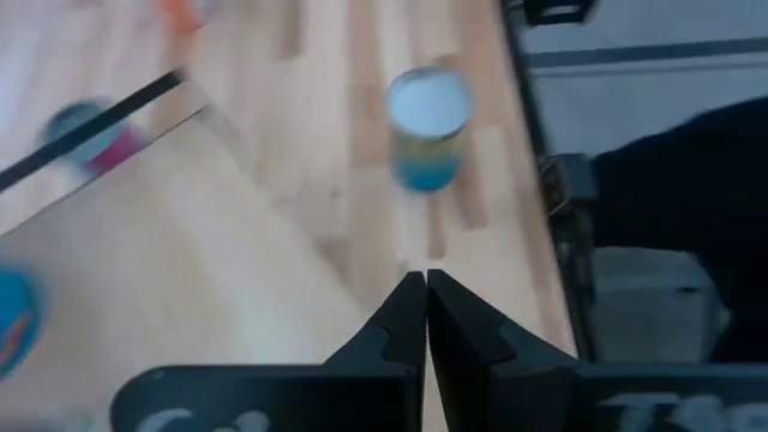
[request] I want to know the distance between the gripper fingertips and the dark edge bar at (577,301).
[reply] It measures 28.4 centimetres.
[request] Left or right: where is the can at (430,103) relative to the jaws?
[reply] I'm going with right.
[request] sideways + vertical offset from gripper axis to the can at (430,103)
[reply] It's 2.2 centimetres to the right and 3.7 centimetres up in the gripper's frame.
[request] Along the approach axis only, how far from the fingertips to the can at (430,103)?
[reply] About 22.2 centimetres, forward only.
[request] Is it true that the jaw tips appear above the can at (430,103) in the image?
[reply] No.
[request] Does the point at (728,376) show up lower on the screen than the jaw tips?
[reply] Yes.
